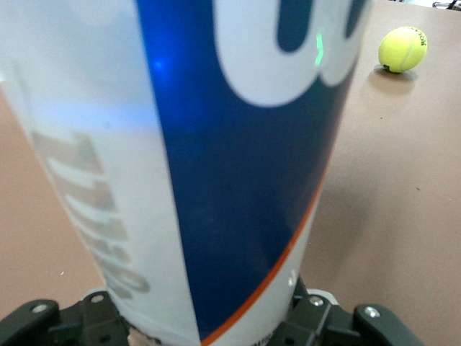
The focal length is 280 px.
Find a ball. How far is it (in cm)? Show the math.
Position in the image: (402, 49)
Edges: (387, 34), (418, 64)
Size in the image = sqrt((418 - 387)**2 + (64 - 34)**2) = 43 px
Real size ~ 6.8 cm
Depth = focal length * real size / size in the image = 280 * 6.8 / 43 = 44.3 cm
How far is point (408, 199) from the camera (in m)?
0.255
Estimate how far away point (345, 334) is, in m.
0.100
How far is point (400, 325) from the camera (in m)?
0.096
